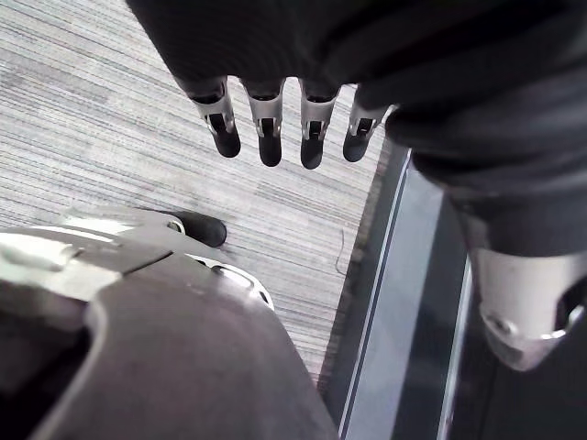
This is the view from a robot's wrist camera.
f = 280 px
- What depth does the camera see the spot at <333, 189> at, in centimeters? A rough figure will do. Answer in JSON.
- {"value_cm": 65}
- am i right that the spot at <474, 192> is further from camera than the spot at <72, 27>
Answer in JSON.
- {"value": false}
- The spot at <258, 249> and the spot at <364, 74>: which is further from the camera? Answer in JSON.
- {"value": "spot at <258, 249>"}
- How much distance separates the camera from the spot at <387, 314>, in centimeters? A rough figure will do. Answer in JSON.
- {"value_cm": 52}
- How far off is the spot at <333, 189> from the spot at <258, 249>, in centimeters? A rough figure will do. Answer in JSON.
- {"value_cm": 22}
